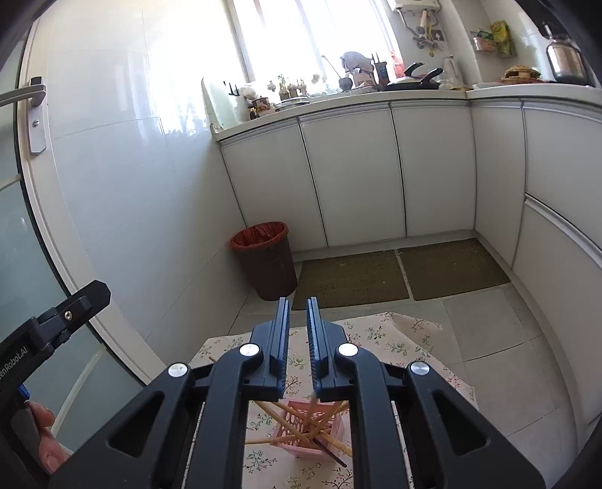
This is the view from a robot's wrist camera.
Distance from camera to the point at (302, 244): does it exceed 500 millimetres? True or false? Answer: True.
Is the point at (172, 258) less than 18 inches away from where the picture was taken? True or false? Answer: False.
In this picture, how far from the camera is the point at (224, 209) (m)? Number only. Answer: 1.024
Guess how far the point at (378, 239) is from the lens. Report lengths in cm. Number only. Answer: 111.3
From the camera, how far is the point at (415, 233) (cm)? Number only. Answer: 105.2
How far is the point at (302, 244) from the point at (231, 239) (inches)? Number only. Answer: 14.7
